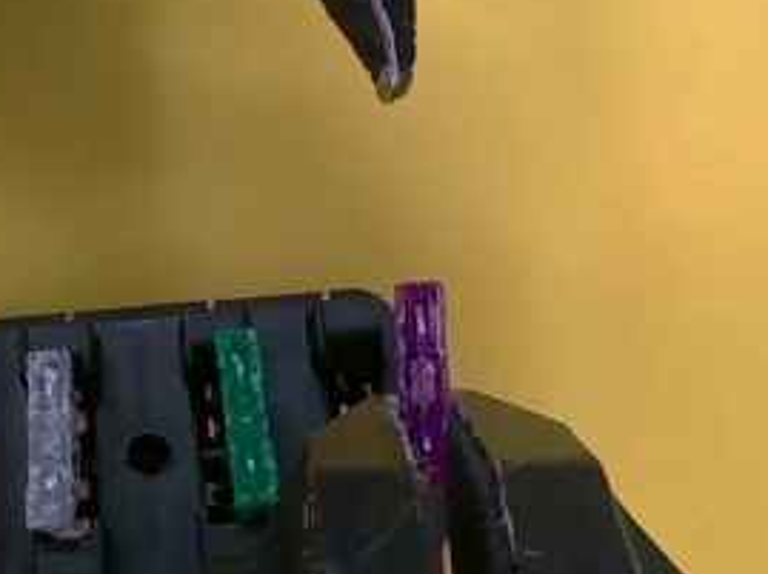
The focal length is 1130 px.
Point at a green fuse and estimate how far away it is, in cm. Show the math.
Position in the image: (241, 358)
Opposite edges: (234, 328), (258, 510)
Size in pixels = √((258 − 234)² + (510 − 328)²) = 184 px
Actual size ≈ 2.1 cm
Distance from the camera = focal length × actual size / size in pixels = 1130 × 2.1 / 184 = 12.9 cm
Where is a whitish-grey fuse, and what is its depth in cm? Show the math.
Position in the image: (49, 366)
Opposite edges: (46, 352), (54, 535)
Size in pixels = √((54 − 46)² + (535 − 352)²) = 183 px
Actual size ≈ 2.1 cm
Distance from the camera = focal length × actual size / size in pixels = 1130 × 2.1 / 183 = 13.0 cm
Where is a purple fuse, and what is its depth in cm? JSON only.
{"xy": [423, 386], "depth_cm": 11.1}
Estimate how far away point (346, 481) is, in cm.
7.7
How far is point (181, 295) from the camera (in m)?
0.155
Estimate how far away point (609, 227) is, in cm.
16.3
